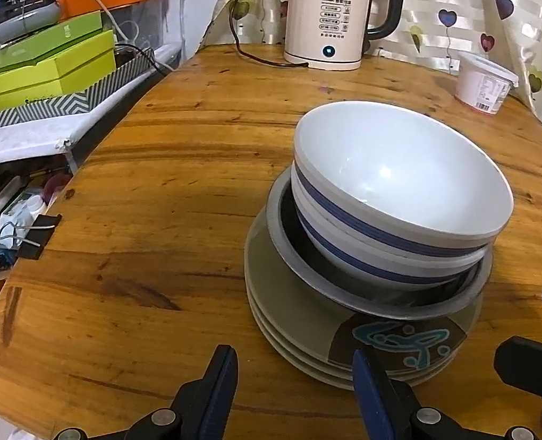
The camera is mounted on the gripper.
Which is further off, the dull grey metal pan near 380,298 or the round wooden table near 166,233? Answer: round wooden table
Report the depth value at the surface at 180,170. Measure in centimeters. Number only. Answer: 30.2
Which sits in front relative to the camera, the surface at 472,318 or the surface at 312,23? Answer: surface at 472,318
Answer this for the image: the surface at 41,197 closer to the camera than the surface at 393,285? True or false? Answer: false
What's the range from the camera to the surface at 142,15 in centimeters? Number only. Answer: 58.6
